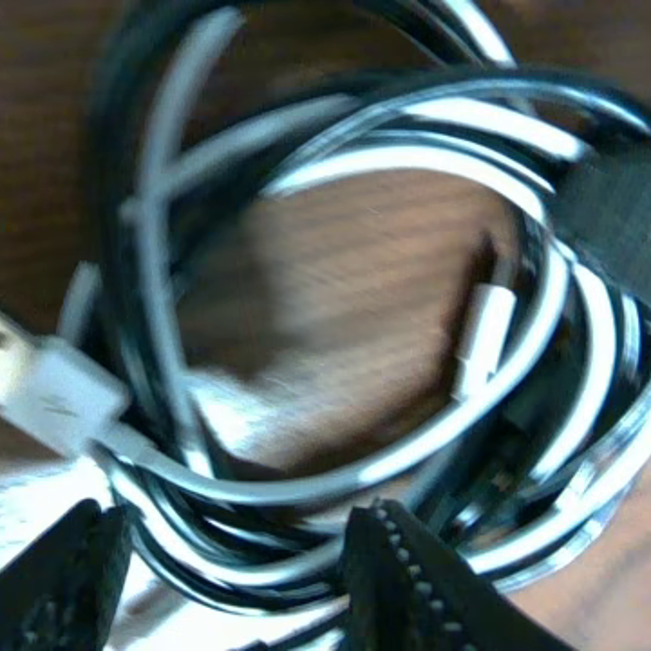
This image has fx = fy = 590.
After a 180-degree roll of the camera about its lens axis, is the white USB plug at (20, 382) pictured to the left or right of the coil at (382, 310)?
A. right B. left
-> A
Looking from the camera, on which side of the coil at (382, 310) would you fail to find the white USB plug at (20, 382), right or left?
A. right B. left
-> A
